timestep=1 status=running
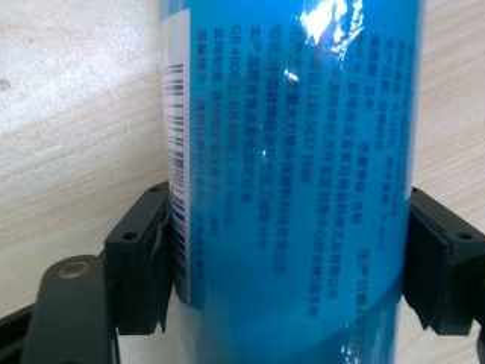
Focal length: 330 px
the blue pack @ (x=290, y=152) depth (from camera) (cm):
6
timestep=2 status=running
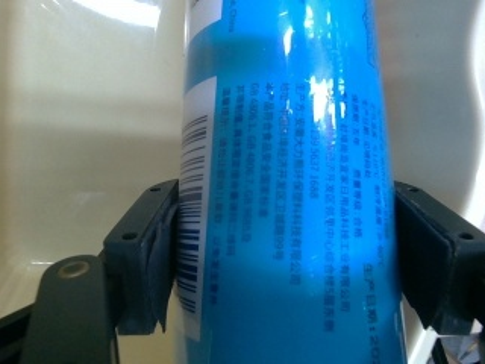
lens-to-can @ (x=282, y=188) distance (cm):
7
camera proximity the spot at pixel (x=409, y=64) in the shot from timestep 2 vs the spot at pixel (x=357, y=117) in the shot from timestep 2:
spot at pixel (x=357, y=117) in the shot from timestep 2
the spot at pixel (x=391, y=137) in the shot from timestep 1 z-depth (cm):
6
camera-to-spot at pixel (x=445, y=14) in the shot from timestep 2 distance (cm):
10
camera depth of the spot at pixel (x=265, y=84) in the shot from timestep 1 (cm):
6
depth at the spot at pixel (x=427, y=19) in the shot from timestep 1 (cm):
12
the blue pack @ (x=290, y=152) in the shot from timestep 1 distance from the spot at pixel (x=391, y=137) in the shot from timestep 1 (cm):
2
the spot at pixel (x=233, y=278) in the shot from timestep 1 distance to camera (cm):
6
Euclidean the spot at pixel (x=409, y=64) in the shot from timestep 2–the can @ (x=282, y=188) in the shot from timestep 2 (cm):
8
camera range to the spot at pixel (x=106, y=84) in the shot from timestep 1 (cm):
10
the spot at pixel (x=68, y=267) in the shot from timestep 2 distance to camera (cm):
7
